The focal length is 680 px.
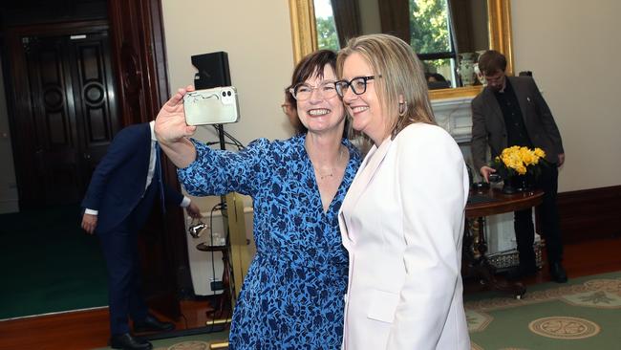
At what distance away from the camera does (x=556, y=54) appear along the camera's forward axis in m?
6.62

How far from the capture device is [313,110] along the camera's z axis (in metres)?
2.13

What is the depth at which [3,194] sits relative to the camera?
39.7 ft

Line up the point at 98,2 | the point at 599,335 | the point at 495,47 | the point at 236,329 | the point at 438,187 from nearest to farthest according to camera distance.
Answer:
the point at 438,187
the point at 236,329
the point at 599,335
the point at 495,47
the point at 98,2

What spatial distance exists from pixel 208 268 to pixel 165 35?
1988 millimetres

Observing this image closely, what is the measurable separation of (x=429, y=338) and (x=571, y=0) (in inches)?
238

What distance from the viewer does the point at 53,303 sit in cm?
609

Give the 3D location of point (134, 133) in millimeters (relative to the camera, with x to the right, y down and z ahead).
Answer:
(-1162, -274, 4516)

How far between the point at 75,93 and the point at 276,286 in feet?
35.4

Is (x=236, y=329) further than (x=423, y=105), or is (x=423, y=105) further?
(x=236, y=329)

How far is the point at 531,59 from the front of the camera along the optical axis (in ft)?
21.5

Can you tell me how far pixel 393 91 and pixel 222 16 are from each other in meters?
4.41

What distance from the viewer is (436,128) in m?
1.50

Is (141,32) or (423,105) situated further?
(141,32)

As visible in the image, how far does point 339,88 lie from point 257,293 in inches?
28.0

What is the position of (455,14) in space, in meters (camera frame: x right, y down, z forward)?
(1.35, -1.49, 6.37)

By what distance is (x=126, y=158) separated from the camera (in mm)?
4504

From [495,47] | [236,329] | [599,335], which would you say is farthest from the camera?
[495,47]

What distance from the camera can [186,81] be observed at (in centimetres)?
575

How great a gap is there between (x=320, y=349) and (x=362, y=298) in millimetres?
546

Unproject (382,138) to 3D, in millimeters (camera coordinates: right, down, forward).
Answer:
(175, -89, 1659)

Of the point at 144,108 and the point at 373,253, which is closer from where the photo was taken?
the point at 373,253

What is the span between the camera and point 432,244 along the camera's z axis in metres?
1.42
